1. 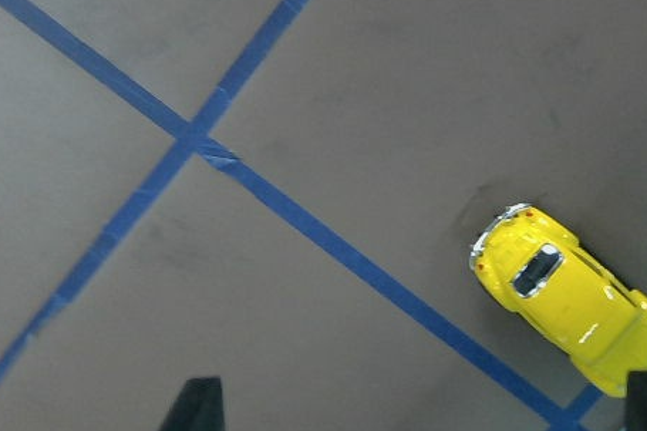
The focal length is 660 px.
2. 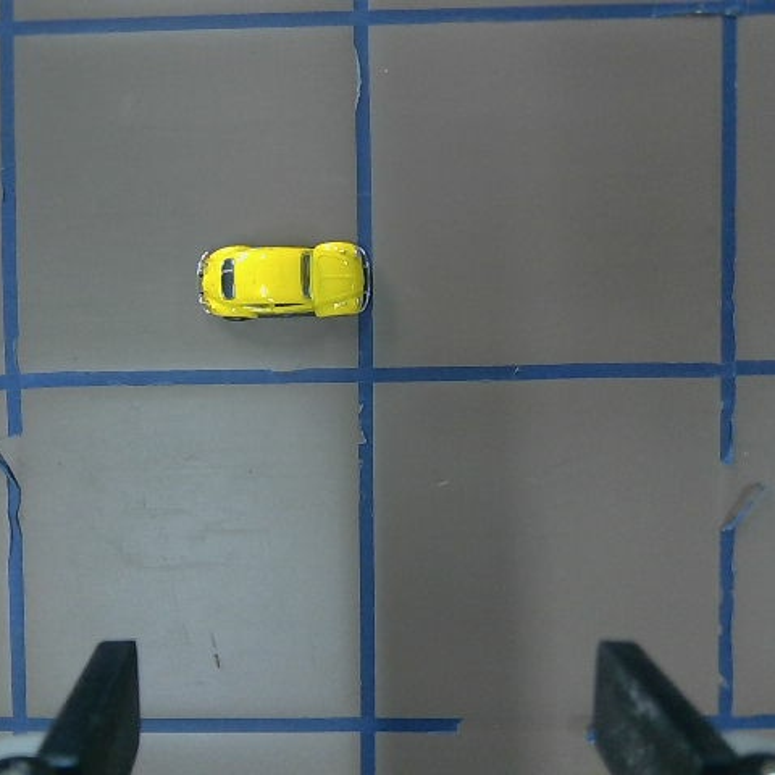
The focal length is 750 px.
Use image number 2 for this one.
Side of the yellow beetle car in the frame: left.
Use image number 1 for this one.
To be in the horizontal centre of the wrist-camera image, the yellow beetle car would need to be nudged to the left.
